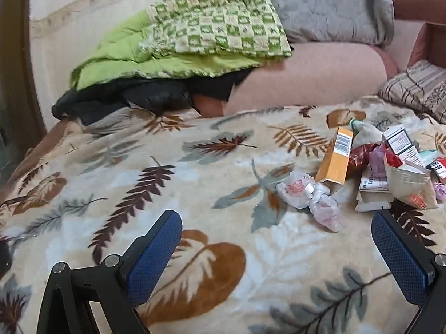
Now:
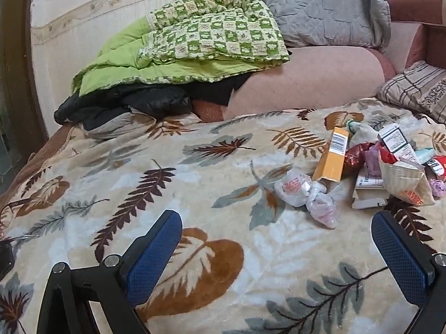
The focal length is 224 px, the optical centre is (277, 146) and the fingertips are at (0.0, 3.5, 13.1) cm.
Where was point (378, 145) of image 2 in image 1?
[382, 146]
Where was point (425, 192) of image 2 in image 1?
[429, 196]
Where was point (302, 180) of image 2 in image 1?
[306, 181]
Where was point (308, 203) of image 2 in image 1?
[311, 205]
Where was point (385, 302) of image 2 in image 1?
[388, 309]
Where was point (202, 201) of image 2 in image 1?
[202, 201]
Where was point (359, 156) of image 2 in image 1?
[363, 157]
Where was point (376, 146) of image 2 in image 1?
[381, 147]
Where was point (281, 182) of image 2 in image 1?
[284, 183]
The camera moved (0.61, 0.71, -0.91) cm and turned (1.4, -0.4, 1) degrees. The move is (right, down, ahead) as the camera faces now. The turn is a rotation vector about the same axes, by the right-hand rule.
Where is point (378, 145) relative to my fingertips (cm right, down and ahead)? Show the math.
Same point in image 1: (382, 146)
Lens distortion: small
Without the rotation = (382, 146) rotated by (-1.4, 0.4, -1) degrees = (384, 150)
Disparity in x = 384 − 378 = 6 px, too small to triangulate
Depth by eye ≈ 30.9 cm
Right of the camera ≈ 14.9 cm
Down from the camera ≈ -0.2 cm
Offset = (right, down, depth) − fingertips = (14.9, -0.2, 30.9) − (0.0, 3.5, 13.1) = (14.9, -3.7, 17.8) cm
Is that point where the fingertips would close? no
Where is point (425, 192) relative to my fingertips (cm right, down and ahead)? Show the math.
Same point in image 1: (429, 196)
Lens distortion: too large to triangulate
Depth by eye ≈ 25.2 cm
Right of the camera ≈ 20.1 cm
Down from the camera ≈ 6.3 cm
Offset = (right, down, depth) − fingertips = (20.1, 6.3, 25.2) − (0.0, 3.5, 13.1) = (20.1, 2.8, 12.1) cm
Is that point where the fingertips would close? no
